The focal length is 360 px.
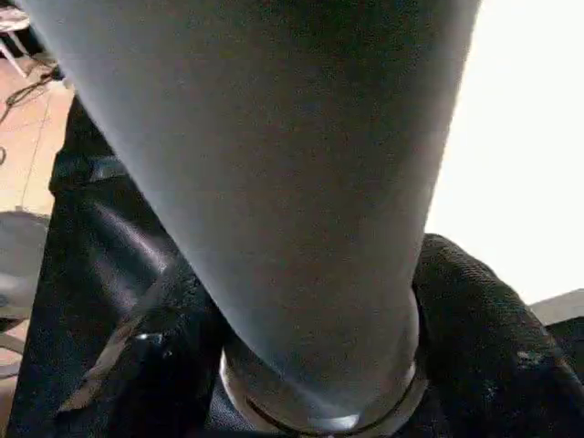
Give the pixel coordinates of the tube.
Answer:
(293, 183)

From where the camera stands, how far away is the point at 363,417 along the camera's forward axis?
0.088 metres
